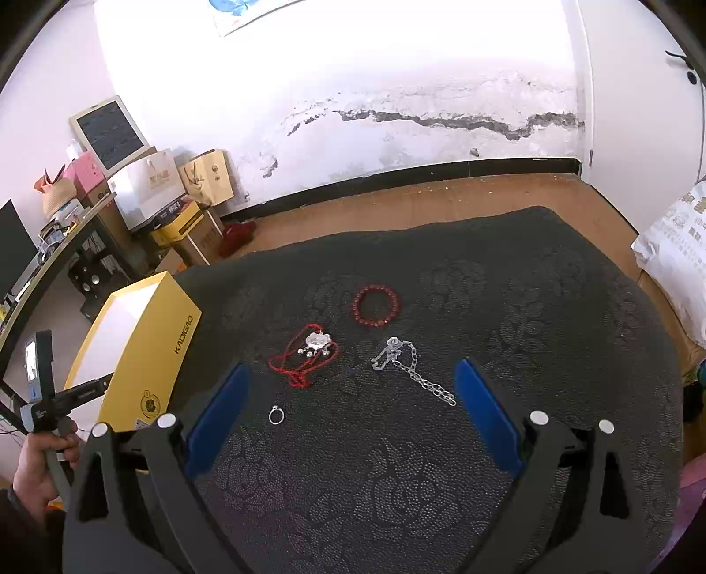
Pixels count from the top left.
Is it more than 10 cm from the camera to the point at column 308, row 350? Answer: Yes
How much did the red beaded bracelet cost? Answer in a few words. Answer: I can't tell from the photo.
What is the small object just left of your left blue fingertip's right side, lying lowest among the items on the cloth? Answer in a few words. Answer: A silver ring
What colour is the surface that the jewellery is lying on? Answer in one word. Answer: Black
